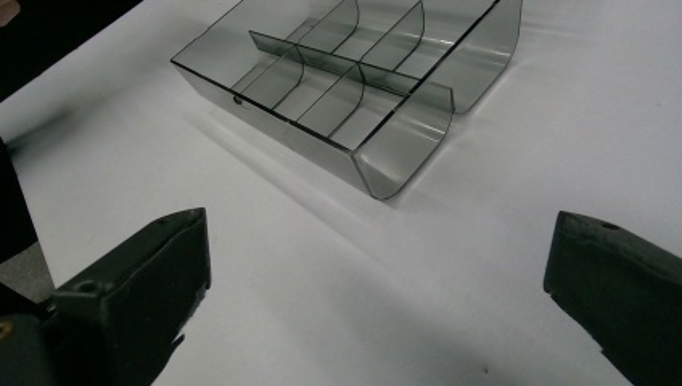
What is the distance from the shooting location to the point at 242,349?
0.153m

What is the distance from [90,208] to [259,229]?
6.15 inches

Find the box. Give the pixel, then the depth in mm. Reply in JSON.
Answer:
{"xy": [354, 89], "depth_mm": 218}

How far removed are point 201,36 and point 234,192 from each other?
11.9 centimetres

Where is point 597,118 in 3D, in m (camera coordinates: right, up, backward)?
(0.115, 0.033, -0.155)

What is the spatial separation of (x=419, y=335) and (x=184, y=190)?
0.567 ft

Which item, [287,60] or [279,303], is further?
[287,60]

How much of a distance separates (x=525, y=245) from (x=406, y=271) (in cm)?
4.8

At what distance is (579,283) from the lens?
74 mm

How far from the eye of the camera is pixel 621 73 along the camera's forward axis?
0.538ft

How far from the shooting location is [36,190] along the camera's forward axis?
298 mm

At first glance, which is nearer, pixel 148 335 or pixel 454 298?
pixel 148 335

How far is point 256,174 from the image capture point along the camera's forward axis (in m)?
0.213

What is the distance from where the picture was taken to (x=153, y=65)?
1.188ft

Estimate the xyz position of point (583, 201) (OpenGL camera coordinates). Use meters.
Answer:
(0.096, -0.004, -0.137)

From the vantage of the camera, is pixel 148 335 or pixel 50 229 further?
pixel 50 229

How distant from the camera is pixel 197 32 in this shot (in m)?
0.368

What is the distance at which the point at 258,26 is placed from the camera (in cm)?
27.0
